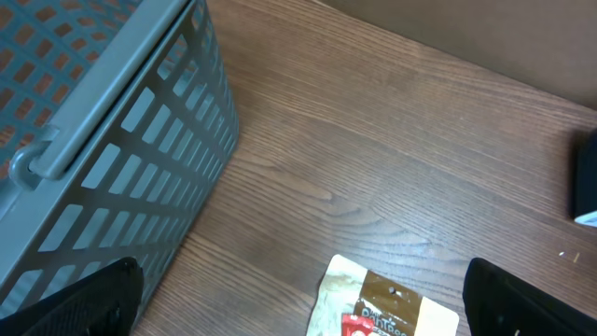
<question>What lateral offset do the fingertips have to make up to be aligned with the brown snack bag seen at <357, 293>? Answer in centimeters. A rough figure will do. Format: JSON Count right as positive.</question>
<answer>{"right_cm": 7}</answer>
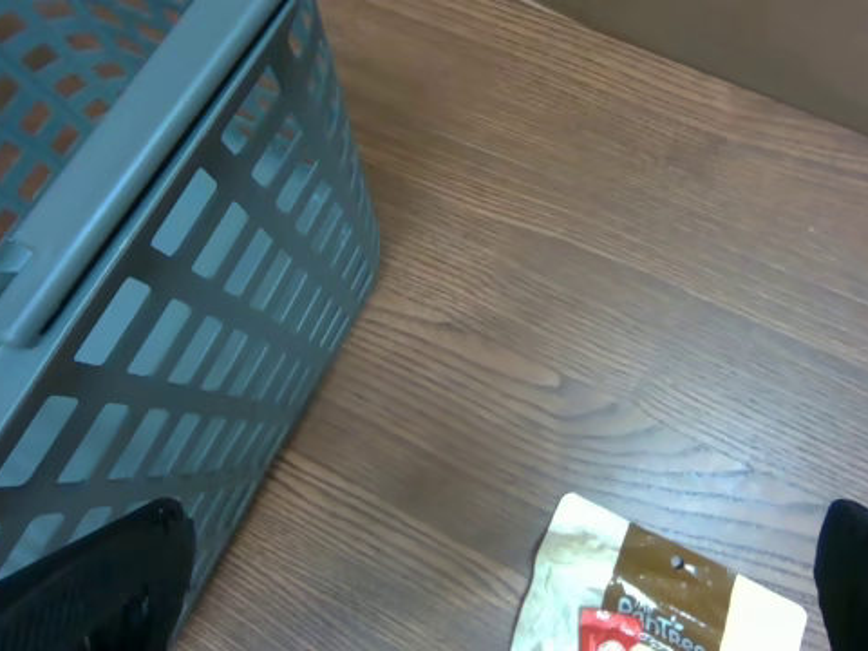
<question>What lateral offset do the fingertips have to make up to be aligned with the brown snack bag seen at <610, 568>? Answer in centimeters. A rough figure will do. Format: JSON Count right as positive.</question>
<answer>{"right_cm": 7}</answer>
